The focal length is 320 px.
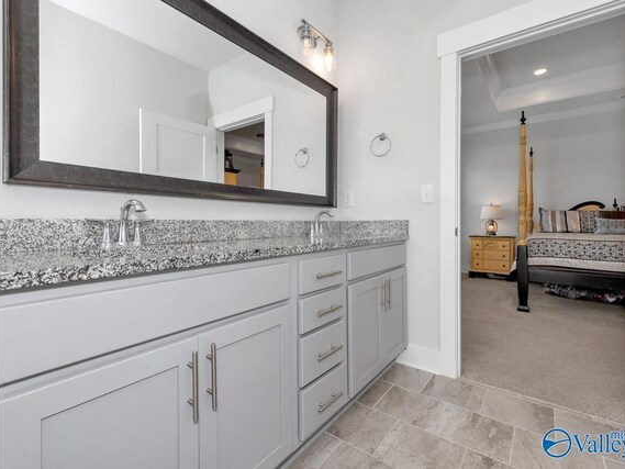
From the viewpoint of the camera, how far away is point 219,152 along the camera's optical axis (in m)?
1.60

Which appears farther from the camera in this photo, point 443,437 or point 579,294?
point 579,294

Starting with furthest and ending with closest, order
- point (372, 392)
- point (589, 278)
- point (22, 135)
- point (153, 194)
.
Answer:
point (589, 278)
point (372, 392)
point (153, 194)
point (22, 135)

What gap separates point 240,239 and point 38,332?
42.3 inches

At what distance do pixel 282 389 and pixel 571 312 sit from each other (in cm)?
358

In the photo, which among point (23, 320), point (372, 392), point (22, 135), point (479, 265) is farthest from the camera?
point (479, 265)

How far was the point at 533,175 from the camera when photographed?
5348 millimetres

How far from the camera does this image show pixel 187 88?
1.45 m

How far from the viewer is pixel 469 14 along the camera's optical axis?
1.94 m

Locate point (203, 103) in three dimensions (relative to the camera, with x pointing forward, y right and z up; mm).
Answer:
(1515, -517, 619)

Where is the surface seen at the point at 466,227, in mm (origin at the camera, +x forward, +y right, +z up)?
(5988, 2806, 122)

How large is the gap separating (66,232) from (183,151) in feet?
1.94

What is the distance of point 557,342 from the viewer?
2.58m

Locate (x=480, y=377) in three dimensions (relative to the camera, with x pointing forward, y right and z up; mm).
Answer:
(2001, 1024, -872)

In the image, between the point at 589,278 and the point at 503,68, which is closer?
the point at 589,278

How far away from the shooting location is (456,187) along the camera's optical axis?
1.99 m

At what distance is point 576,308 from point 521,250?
841mm

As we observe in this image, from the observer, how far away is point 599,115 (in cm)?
484

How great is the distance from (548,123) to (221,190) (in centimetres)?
577

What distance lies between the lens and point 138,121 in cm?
127

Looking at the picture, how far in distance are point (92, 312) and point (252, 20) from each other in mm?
1757

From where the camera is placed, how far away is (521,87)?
4.56m

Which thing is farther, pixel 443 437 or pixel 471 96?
pixel 471 96
